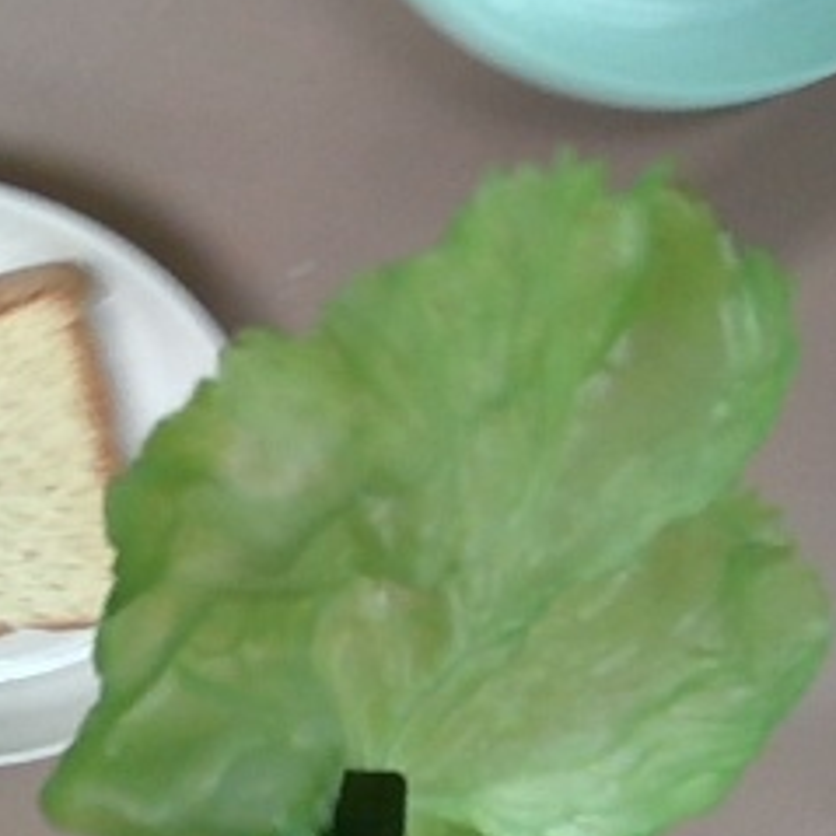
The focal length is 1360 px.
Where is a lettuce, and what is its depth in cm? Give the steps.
Location: (445, 540)
Edges: (70, 827), (789, 374)
Size in the image = √((789 - 70)² + (827 - 374)²) = 850 px
Real size ≈ 9.2 cm
Depth = focal length · real size / size in the image = 1360 · 9.2 / 850 = 14.7 cm
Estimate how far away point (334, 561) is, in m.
0.146
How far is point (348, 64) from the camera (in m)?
0.363
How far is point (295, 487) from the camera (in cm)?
14.5
